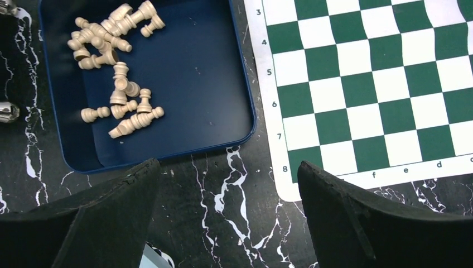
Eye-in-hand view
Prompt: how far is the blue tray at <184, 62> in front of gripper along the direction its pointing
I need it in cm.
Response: 16.3 centimeters along the approach axis.

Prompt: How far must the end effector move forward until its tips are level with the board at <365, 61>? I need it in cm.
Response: I'd say 16.0 centimeters.

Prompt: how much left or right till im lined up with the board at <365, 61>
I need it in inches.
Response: That's 6.1 inches to the right.

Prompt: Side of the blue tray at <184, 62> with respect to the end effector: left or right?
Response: I'd say left.

